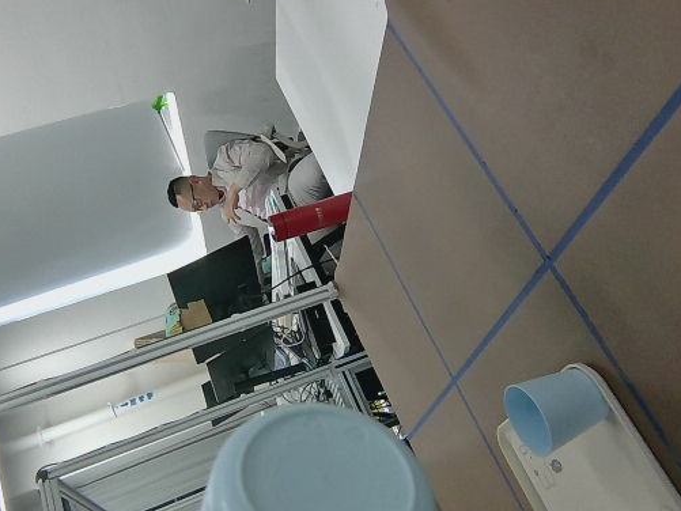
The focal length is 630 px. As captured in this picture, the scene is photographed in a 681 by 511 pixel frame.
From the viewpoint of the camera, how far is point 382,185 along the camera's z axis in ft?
3.472

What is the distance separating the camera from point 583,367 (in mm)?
677

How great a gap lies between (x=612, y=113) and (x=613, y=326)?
0.211m

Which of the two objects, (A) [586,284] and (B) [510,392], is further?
(B) [510,392]

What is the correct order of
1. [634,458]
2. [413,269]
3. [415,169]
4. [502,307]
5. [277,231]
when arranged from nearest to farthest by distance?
[634,458], [502,307], [415,169], [413,269], [277,231]

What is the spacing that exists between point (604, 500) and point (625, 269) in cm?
31.4

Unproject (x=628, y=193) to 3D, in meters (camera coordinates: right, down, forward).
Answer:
(0.246, -0.053, 0.546)

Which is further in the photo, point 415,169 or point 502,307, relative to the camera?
point 415,169

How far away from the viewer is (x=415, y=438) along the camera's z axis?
133.2 centimetres

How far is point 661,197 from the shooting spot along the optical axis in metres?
0.514

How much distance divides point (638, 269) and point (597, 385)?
15.3cm

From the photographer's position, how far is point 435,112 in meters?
0.811

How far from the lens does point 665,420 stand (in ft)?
1.952

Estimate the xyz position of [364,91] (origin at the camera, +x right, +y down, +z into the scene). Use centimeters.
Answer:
(4.9, -33.1, 126.8)

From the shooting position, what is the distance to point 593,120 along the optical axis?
55.7 centimetres

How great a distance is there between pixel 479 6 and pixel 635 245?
0.291 metres

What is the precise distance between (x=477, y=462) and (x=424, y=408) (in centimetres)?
18.1

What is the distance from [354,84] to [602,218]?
82.0 cm

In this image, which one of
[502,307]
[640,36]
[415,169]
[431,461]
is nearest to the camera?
[640,36]

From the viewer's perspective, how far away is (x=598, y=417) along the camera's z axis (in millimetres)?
662

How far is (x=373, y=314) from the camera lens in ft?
4.387

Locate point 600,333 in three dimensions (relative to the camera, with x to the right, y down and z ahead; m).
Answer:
(0.260, 0.078, 0.643)

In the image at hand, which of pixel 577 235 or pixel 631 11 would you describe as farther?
pixel 577 235
